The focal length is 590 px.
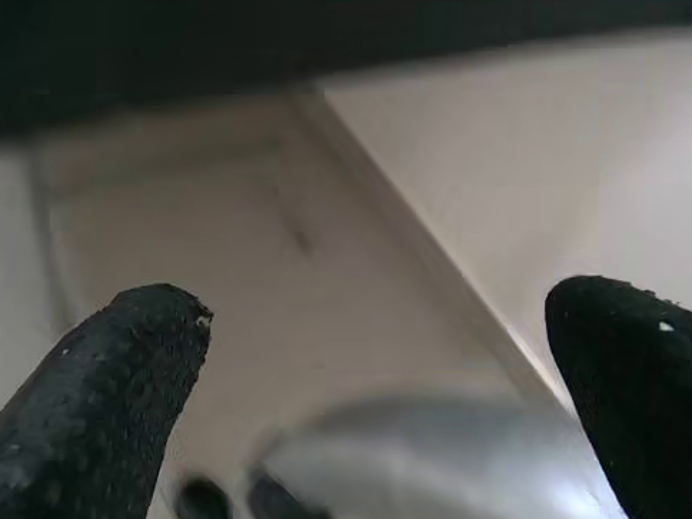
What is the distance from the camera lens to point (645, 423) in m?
0.075

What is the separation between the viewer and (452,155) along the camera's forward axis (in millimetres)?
860

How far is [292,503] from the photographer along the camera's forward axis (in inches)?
18.44

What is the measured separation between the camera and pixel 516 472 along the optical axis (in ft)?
1.025

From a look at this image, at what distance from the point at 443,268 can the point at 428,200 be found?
0.423 ft

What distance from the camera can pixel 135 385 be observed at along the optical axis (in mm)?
73

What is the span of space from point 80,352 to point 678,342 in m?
0.076

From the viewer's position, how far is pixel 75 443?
60 millimetres

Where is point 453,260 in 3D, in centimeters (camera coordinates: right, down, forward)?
(17.2, 0.2, 93.4)

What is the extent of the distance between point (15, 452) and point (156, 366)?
24 mm

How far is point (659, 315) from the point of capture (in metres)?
0.080

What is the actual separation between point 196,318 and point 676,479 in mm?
71

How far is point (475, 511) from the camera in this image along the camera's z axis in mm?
318

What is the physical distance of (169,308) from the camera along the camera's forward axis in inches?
3.46

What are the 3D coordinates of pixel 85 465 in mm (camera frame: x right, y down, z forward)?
(-28, 22, 61)

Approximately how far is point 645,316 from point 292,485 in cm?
39.3

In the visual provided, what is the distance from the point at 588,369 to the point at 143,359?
6.5 centimetres

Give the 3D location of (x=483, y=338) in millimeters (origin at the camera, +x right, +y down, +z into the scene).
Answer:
(230, 132, 977)
